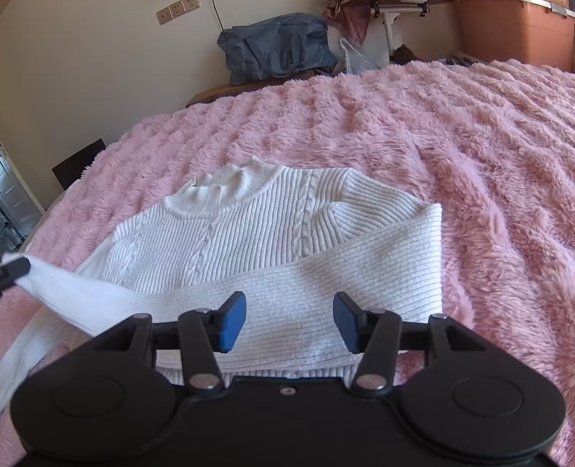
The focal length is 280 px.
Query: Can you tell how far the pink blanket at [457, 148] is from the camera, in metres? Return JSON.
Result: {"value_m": 0.287}
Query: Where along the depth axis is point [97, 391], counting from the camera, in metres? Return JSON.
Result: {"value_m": 0.044}
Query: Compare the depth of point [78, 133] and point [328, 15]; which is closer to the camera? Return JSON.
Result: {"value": "point [328, 15]"}
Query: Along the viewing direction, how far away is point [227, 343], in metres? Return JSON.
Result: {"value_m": 0.099}
